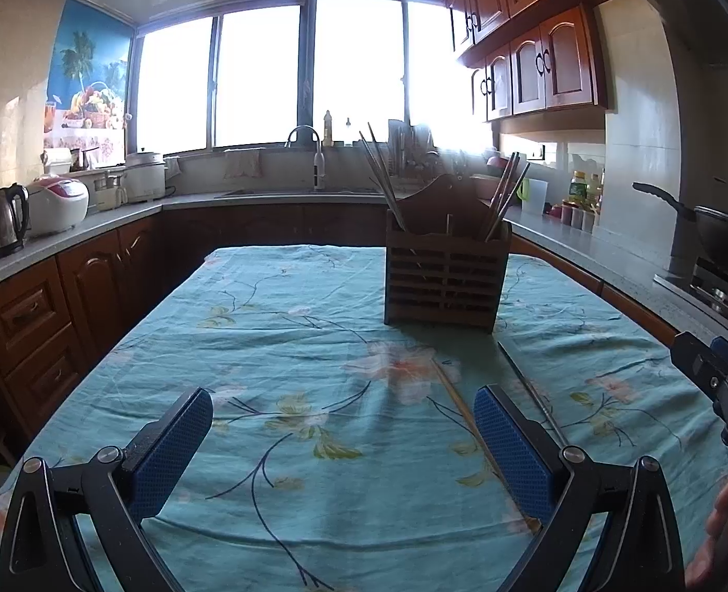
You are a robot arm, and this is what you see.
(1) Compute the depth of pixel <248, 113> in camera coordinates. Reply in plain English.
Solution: Around 178.9cm.
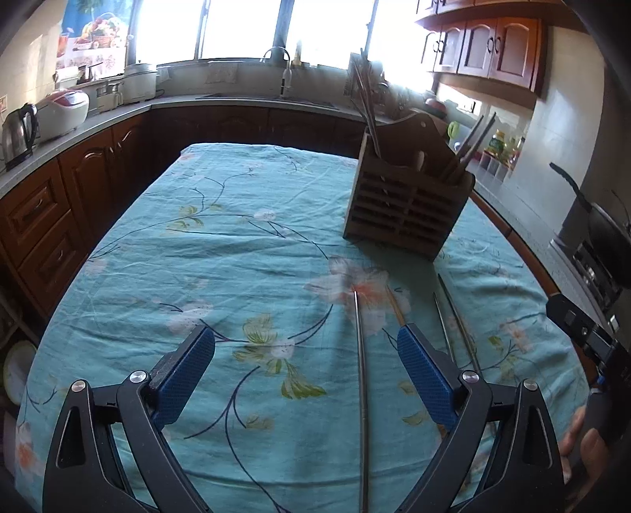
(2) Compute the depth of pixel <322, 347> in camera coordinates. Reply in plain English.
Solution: Around 19.7cm.
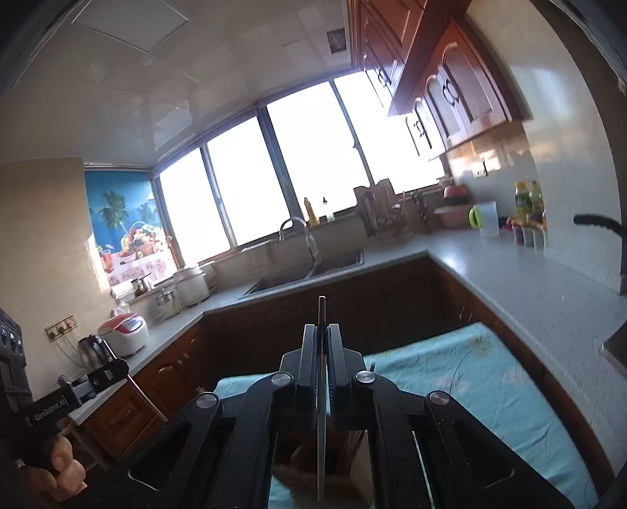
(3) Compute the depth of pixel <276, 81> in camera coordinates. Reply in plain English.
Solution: Around 150.7cm.
